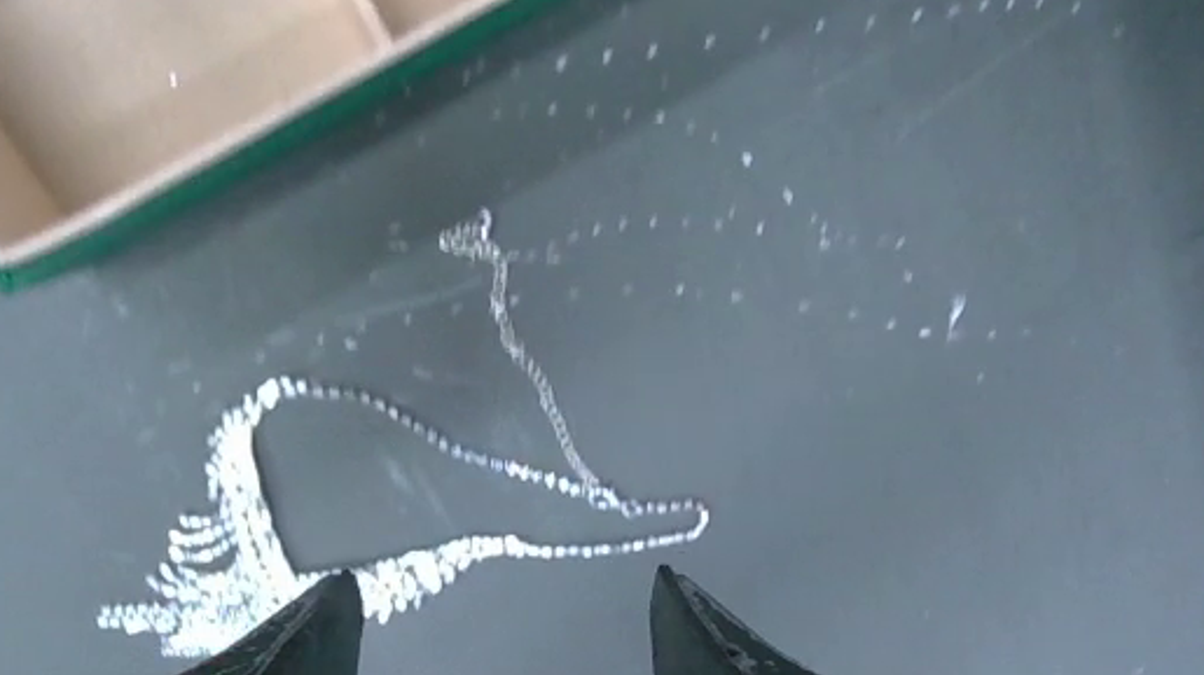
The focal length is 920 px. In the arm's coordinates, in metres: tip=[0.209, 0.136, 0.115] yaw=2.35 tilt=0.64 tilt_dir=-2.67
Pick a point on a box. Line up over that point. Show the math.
Box: pixel (73, 64)
Going straight down, the gripper lands at: (423, 442)
Error right in the image ≈ -0.078 m
Error up in the image ≈ 0.091 m
Image right, in the arm's axes = (cos(yaw), sin(yaw)) = (cos(2.35), sin(2.35)) = (-0.703, 0.711)
Image up, in the arm's axes = (-sin(yaw), cos(yaw)) = (-0.711, -0.703)
Move = error right * image right + error up * image up = -0.078 * (-0.703, 0.711) + 0.091 * (-0.711, -0.703) = (-0.010, -0.119) m
Goal = tip + move = (0.209, 0.136) + (-0.010, -0.119) = (0.199, 0.017) m
Length of the move = sqrt((-0.010)^2 + (-0.119)^2) = 0.119 m
Already lined up (within 0.02 m)? 0.119 >= 0.02, so no
